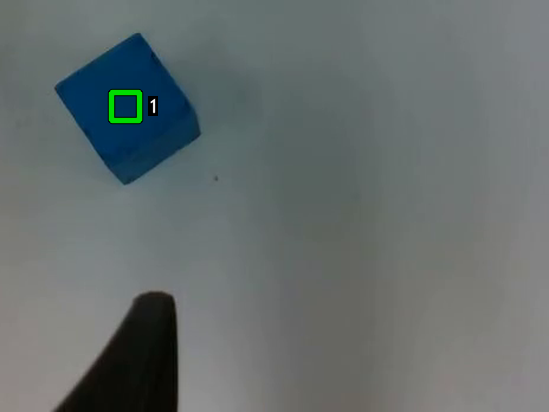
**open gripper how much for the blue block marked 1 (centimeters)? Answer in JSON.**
{"estimate_cm": 4.9}

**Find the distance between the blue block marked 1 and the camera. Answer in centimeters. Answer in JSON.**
{"estimate_cm": 33.8}

